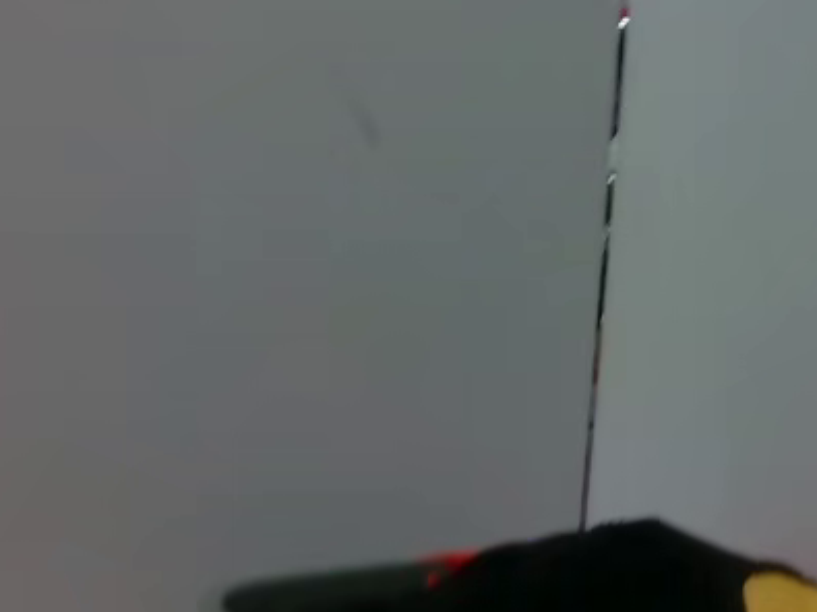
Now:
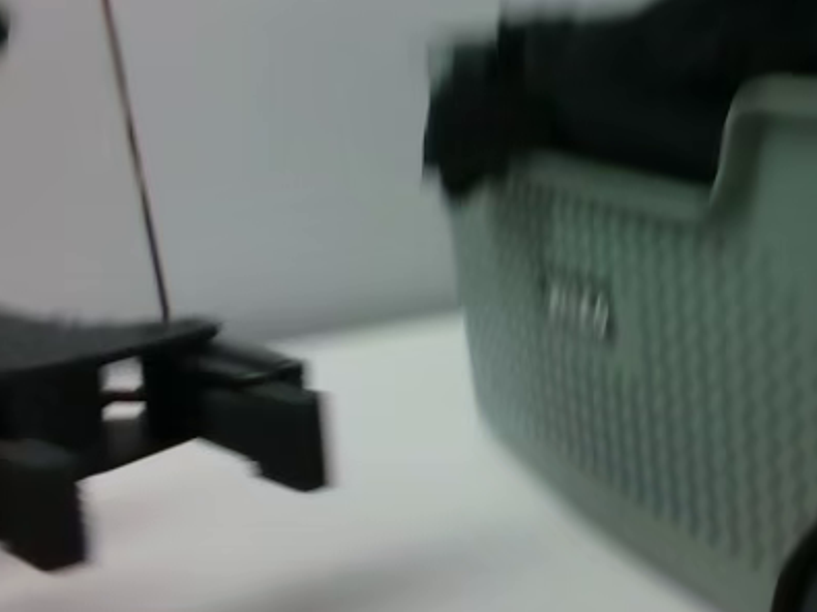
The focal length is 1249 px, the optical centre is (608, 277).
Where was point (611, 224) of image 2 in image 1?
out of view
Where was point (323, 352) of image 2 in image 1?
out of view
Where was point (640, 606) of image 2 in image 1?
out of view
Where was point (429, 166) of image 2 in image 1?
out of view
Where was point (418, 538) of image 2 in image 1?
out of view
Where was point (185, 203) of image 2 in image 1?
out of view
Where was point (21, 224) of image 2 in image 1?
out of view
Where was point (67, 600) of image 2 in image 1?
out of view
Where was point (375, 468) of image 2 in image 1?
out of view
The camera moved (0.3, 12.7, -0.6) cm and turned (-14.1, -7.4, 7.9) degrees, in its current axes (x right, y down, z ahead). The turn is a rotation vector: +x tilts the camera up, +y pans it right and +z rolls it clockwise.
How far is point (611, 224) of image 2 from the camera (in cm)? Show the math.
In image 1: out of view, so can't triangulate
Estimated depth ≈ 41.9 cm
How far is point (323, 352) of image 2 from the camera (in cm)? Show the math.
In image 1: out of view, so can't triangulate
Estimated depth ≈ 75.1 cm
